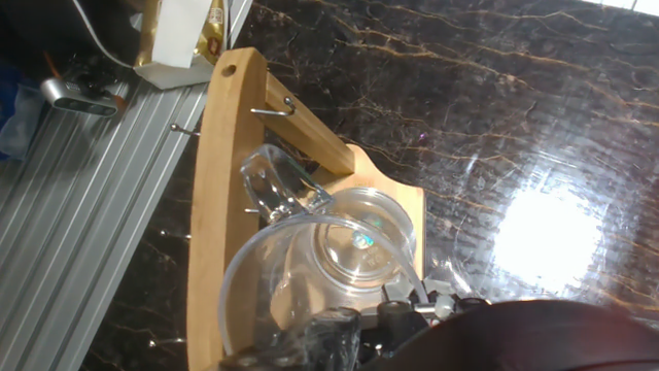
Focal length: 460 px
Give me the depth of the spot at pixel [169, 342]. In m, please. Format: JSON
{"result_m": 0.478}
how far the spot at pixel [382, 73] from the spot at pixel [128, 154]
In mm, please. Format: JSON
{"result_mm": 310}
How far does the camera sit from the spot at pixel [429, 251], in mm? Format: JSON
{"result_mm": 420}
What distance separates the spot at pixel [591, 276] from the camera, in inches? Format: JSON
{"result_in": 14.9}
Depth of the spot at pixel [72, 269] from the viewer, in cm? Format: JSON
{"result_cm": 53.6}
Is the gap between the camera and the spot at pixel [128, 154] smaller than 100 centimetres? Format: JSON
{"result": true}
